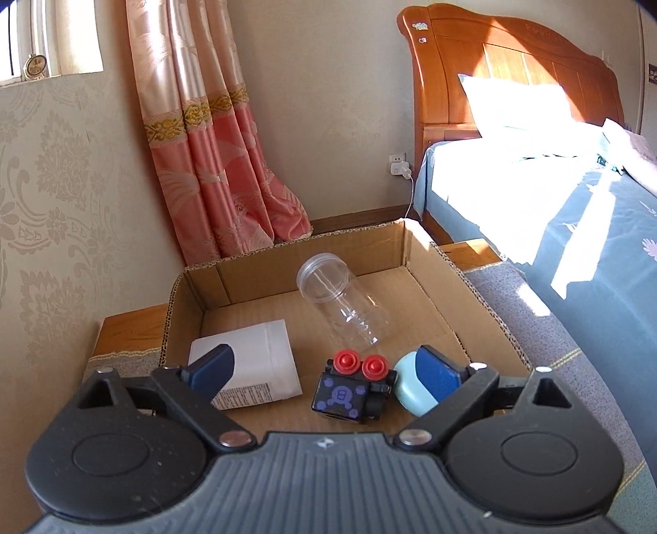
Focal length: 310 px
The white bottle at pixel column 251, row 370 is at a depth of 20.7 cm.
The distance from the camera to the spot at column 388, row 346 comes out to 26.7 cm.
The estimated depth of the spot at column 237, row 96 from the camera is 77.9 cm.
Along the camera's viewing axis, the spot at column 354, row 78 is 107.3 cm out.
Between the spot at column 281, row 113 and the spot at column 159, row 180, the more distant from the lens is the spot at column 281, row 113.
Relative to the camera, the spot at column 306, row 233 sits at a depth of 117.4 cm.
